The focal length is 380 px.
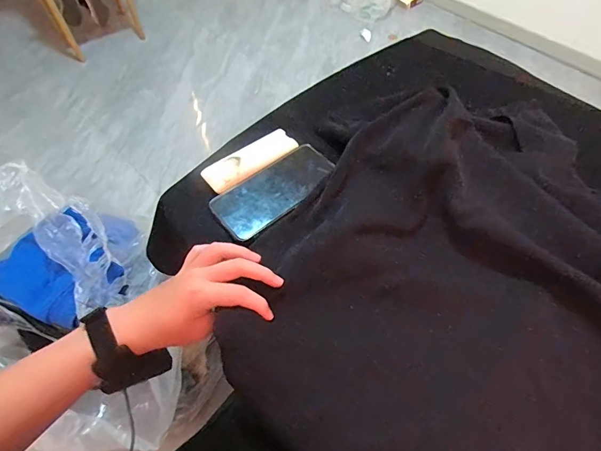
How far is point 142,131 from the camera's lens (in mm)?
1620

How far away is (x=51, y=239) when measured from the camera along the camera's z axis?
70.0cm

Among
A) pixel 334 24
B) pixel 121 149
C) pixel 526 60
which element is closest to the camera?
pixel 121 149

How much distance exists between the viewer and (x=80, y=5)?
2.08 m

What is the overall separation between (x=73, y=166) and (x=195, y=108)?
21.81 inches

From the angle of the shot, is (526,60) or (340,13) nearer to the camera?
(526,60)

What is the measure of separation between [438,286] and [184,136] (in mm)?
1478

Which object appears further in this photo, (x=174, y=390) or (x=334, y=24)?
(x=334, y=24)

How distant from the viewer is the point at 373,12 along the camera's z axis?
2.12 meters

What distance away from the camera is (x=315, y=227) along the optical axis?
451 millimetres

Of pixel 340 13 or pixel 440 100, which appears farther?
pixel 340 13

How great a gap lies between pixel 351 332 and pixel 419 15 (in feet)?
7.23

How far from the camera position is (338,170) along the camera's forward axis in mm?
479

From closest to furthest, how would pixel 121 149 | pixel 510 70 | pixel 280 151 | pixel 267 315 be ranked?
1. pixel 267 315
2. pixel 280 151
3. pixel 510 70
4. pixel 121 149

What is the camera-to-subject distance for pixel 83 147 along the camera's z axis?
157.0 centimetres

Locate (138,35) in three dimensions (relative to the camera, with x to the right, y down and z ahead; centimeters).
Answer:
(-86.6, -101.3, 205.2)

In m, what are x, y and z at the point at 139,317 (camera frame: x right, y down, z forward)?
(-0.156, 0.089, 0.373)

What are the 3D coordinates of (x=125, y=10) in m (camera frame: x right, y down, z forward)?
(-0.948, -1.164, 2.083)

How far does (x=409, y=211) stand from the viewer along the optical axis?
430 millimetres

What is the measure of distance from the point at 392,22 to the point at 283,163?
1.95m

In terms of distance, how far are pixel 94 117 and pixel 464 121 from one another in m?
1.68

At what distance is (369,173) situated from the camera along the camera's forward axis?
1.503ft

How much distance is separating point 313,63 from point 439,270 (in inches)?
71.91
